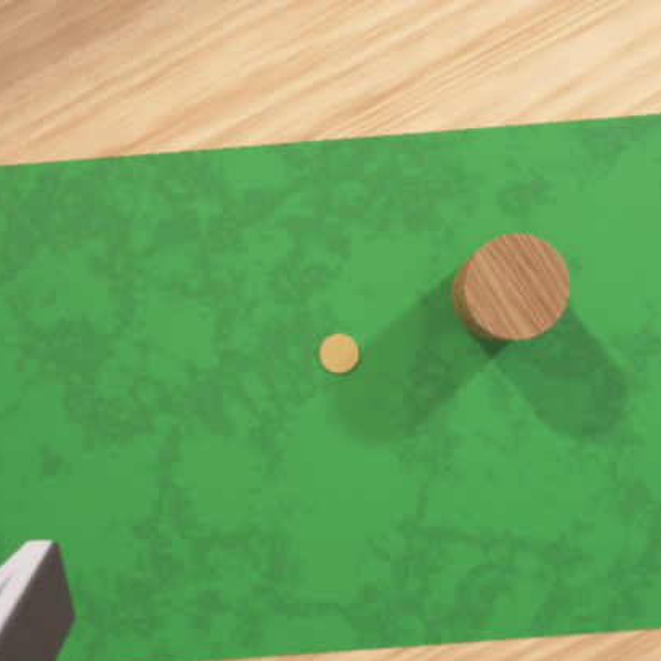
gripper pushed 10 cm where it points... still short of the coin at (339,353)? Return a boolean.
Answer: True
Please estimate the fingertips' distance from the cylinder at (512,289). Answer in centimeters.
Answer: 24.0
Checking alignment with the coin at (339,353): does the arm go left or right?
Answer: left
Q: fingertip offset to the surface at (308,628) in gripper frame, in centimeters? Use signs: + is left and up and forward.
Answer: (3.8, -22.3, 21.8)
